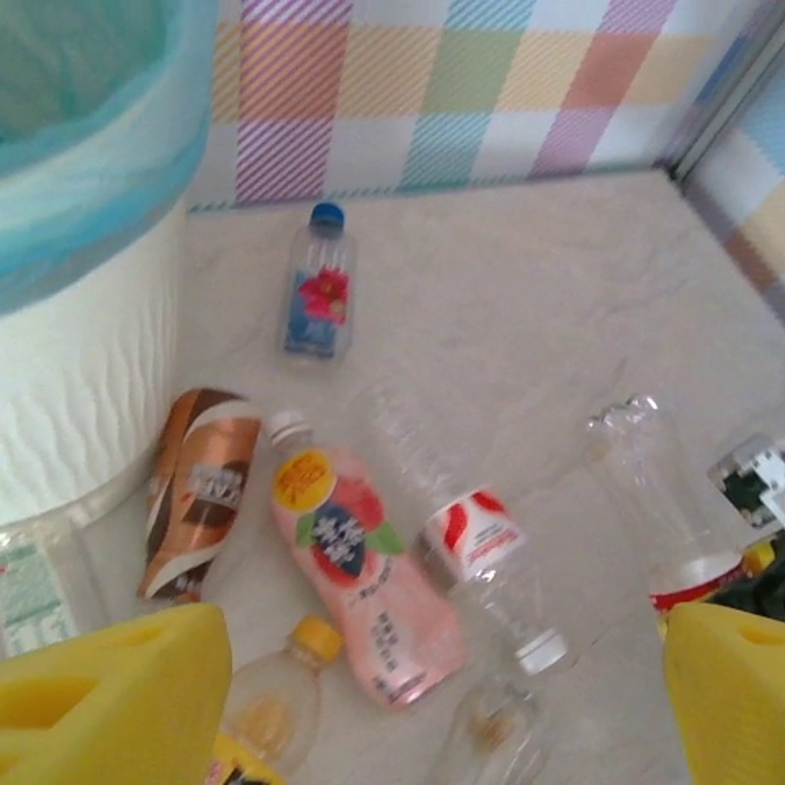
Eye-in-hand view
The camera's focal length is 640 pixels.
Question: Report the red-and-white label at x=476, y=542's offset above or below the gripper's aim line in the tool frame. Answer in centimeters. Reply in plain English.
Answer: It's 20.1 centimetres down.

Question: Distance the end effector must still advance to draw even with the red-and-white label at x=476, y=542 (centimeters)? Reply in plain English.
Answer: Looks like 27.0 centimetres.

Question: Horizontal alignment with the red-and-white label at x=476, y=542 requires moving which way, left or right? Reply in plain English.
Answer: Should be right.

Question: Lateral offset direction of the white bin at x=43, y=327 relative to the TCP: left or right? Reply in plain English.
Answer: Left, as far as I can tell.

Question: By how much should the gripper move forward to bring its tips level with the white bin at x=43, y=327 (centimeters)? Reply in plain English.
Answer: The white bin at x=43, y=327: 14.9 centimetres.

